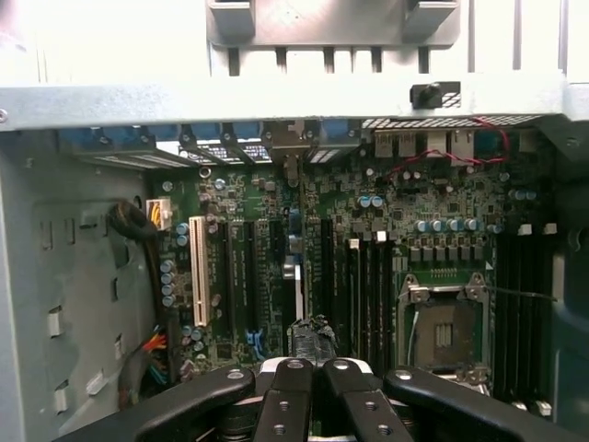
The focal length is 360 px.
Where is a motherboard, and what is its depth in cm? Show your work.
Pixel: (375, 243)
Endpoints: (160, 260), (497, 255)
Size in the image = √((497 - 160)² + (260 - 255)²) = 337 px
Physical size ≈ 27.5 cm
Depth = focal length · physical size / size in the image = 360 · 27.5 / 337 = 29.4 cm
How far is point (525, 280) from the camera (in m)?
0.296
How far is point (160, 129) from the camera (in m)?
0.167
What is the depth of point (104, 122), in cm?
13.8
